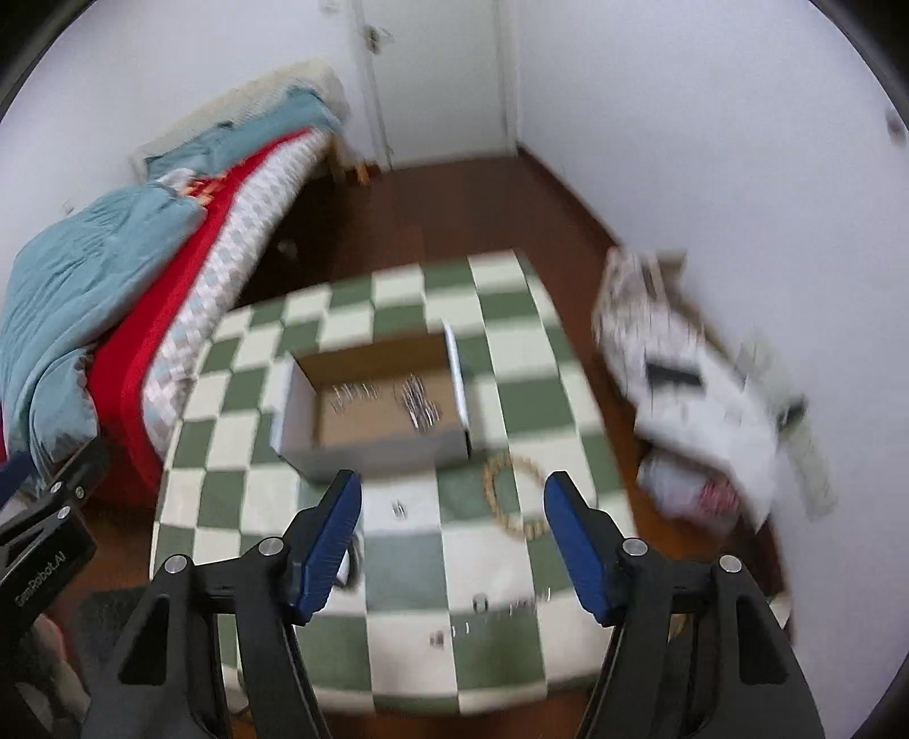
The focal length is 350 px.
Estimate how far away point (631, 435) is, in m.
0.794
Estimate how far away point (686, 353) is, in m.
0.680
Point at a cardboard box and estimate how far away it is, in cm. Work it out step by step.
Location: (311, 422)
Endpoints: (355, 346), (377, 474)
Size in pixels = √((377 - 355)² + (474 - 346)²) = 130 px
Physical size ≈ 13.6 cm
Depth = focal length × physical size / size in pixels = 350 × 13.6 / 130 = 36.6 cm
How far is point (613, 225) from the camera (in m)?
1.150
